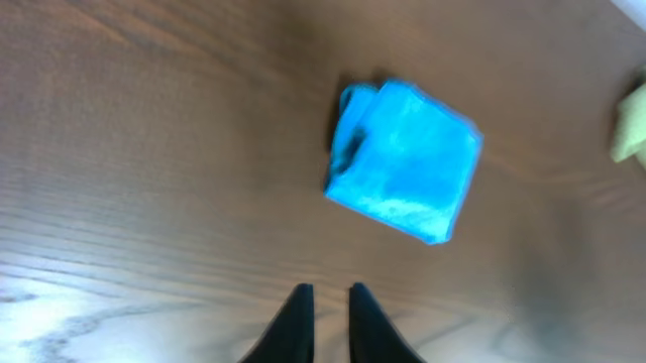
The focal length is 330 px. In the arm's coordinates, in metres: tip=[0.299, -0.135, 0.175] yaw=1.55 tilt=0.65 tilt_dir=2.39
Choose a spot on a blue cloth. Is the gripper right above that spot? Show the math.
Blue cloth: pixel (407, 142)
Going straight down, the gripper lands at: (217, 226)
Error right in the picture ≈ 0.161 m
Error up in the picture ≈ 0.073 m
Picture right, in the arm's axes = (cos(yaw), sin(yaw)) = (cos(1.55), sin(1.55)) = (0.021, 1.000)
Picture up, in the arm's axes = (-sin(yaw), cos(yaw)) = (-1.000, 0.021)
Move = error right × picture right + error up × picture up = 0.161 × (0.021, 1.000) + 0.073 × (-1.000, 0.021) = (-0.070, 0.163) m
New position = tip + move = (0.299, -0.135) + (-0.070, 0.163) = (0.229, 0.028) m
Length of the move = √((-0.070)² + 0.163²) = 0.177 m
Lined up (within 0.02 m)? 0.177 ≥ 0.02, so no
